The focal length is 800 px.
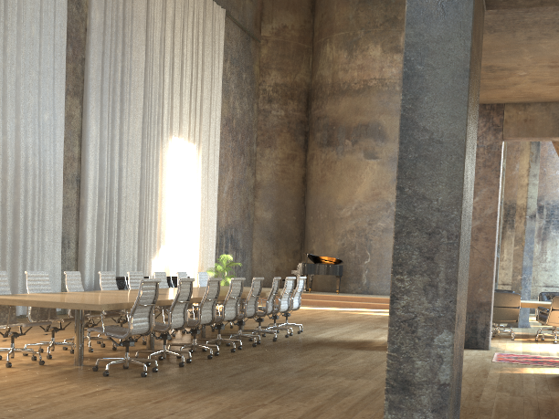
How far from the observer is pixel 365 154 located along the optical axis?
27.2 metres

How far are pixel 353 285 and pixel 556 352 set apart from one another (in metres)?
14.3

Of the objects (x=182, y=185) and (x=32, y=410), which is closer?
(x=32, y=410)

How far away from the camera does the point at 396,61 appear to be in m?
27.2

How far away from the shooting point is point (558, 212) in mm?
25325

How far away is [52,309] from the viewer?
9.83 m

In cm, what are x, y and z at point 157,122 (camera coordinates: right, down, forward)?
(-305, -213, 2048)

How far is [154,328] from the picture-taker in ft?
29.7

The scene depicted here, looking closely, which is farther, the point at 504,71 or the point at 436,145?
the point at 504,71

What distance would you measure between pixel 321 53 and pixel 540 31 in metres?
19.9

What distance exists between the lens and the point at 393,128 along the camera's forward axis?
88.9 feet

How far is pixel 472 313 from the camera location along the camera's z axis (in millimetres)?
12773

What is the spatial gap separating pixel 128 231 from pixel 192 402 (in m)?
12.5

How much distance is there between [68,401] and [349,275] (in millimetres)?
20862

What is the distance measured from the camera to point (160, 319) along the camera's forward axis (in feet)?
52.7

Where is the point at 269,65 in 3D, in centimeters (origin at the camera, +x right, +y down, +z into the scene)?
(-35, -492, 2878)

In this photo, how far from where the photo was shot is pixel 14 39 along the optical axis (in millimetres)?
14776

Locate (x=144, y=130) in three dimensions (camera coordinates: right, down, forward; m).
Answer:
(-3.25, -1.86, 19.73)

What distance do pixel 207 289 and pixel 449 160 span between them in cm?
509

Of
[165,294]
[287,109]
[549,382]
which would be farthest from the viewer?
[287,109]

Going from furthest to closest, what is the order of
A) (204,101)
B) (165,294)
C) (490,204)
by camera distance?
(204,101) > (490,204) > (165,294)

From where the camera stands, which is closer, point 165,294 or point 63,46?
point 165,294

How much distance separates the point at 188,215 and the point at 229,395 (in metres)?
15.3
